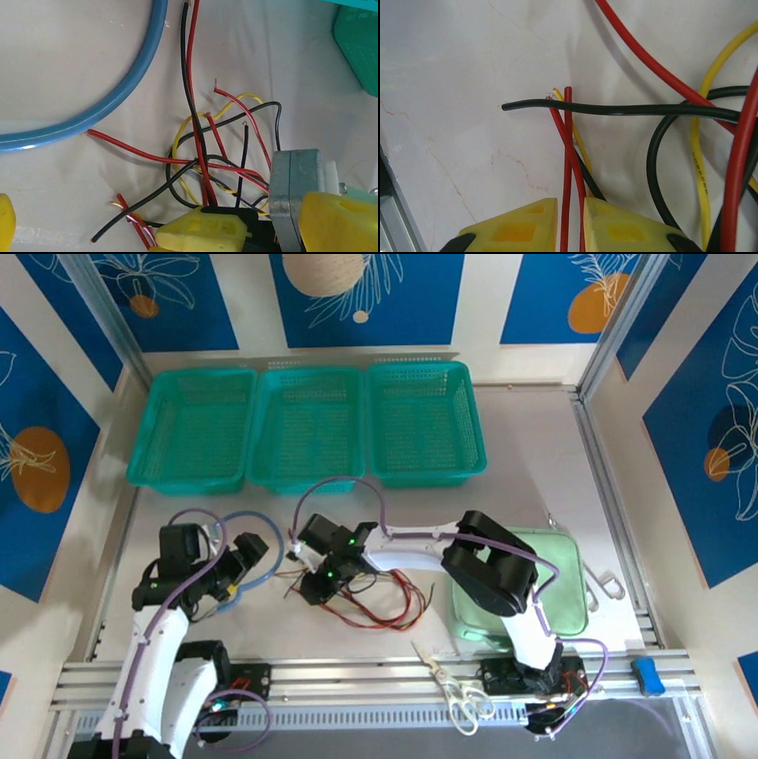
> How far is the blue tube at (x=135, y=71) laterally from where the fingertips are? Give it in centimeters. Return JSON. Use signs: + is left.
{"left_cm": 1.2}
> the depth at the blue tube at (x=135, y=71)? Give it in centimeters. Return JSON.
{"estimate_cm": 18.6}
